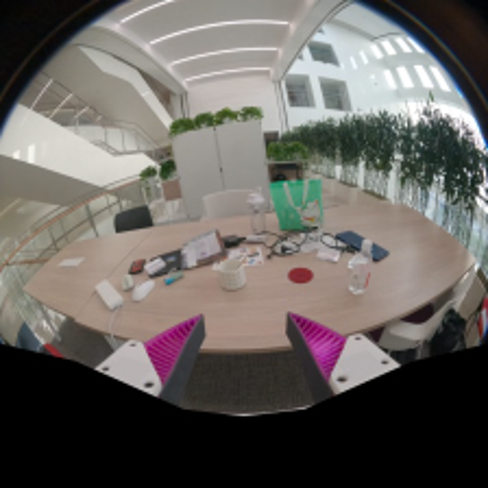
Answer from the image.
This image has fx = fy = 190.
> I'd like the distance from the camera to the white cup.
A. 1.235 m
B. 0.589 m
B
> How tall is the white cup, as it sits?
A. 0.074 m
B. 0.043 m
A
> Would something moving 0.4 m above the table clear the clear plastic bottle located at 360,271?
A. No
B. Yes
B
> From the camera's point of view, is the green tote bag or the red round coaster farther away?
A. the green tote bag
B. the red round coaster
A
